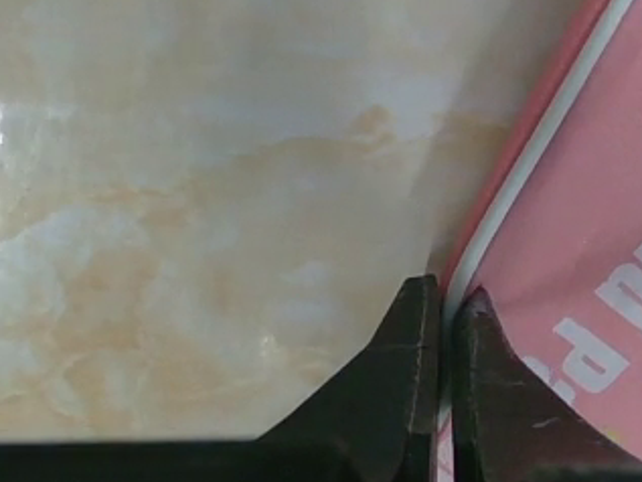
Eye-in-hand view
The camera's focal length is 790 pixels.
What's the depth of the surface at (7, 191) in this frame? ~154 millimeters
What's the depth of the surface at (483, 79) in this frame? ~142 millimeters
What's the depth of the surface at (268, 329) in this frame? ~161 millimeters
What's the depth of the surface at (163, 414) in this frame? ~169 millimeters
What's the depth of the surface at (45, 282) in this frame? ~160 millimeters
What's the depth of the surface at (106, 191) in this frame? ~153 millimeters
